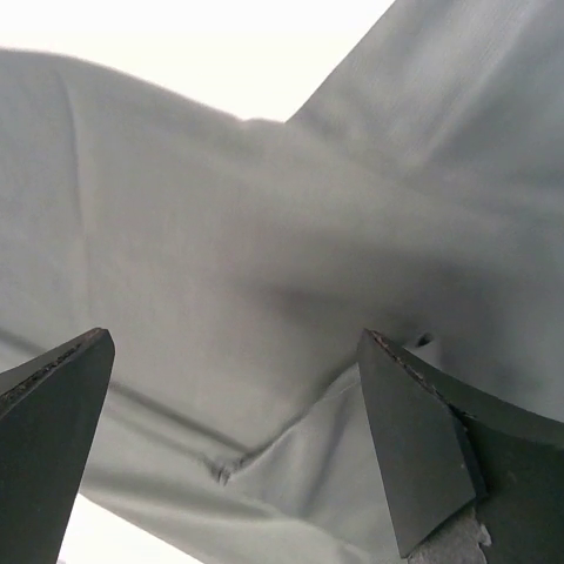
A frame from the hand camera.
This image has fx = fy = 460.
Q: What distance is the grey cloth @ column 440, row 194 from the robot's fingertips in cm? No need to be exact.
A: 10 cm
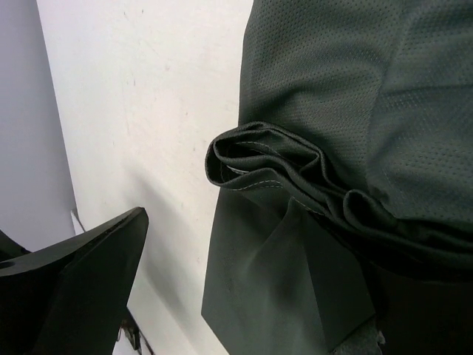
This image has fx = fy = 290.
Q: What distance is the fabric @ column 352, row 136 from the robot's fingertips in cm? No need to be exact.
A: 7 cm
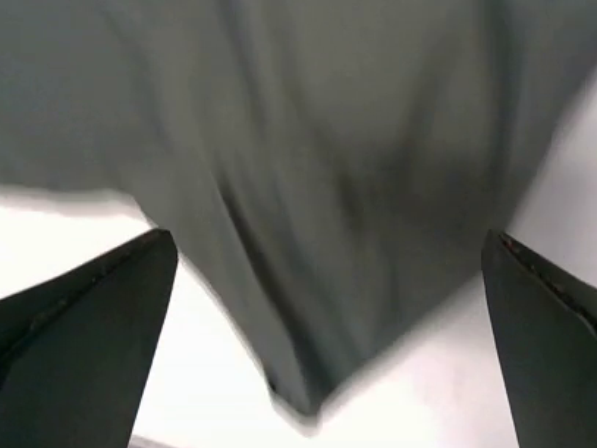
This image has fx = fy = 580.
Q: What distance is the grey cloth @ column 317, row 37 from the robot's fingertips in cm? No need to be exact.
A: 11 cm
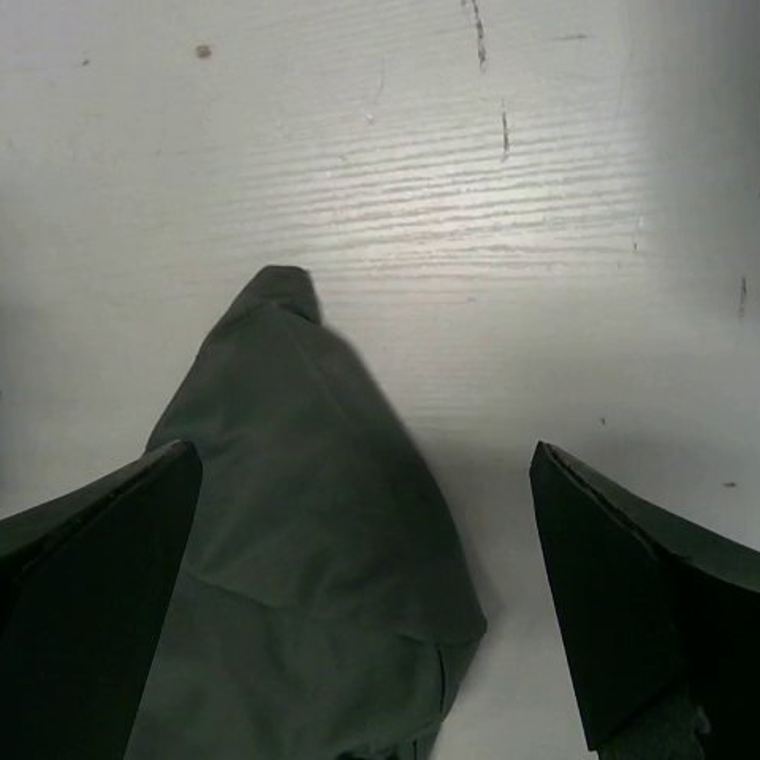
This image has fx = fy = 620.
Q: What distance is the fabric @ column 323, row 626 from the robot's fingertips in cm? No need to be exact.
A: 13 cm
